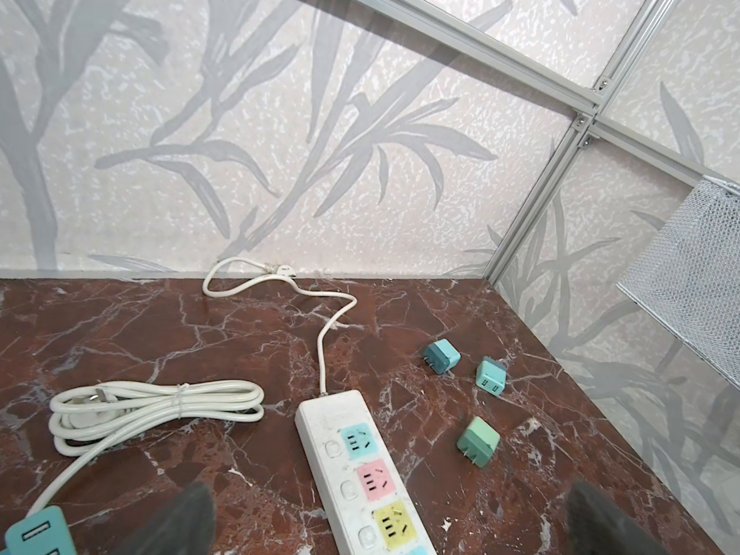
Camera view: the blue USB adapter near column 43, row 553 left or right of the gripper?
Left.
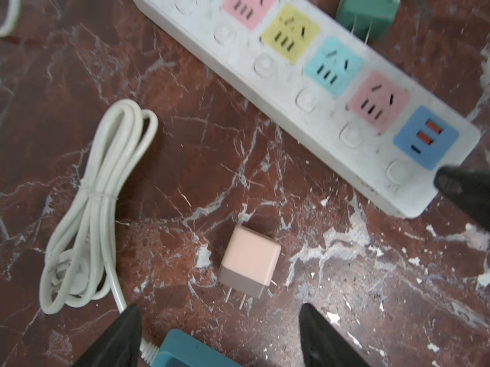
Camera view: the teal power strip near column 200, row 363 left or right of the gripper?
Left.
